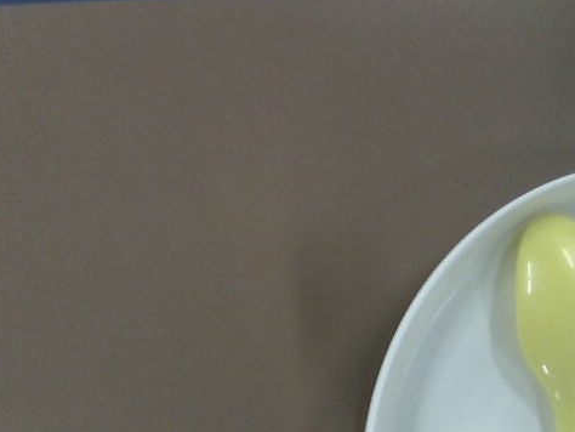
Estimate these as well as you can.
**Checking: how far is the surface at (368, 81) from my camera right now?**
0.176 m

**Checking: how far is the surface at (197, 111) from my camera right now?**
0.171 m

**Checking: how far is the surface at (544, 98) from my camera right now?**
0.182 m

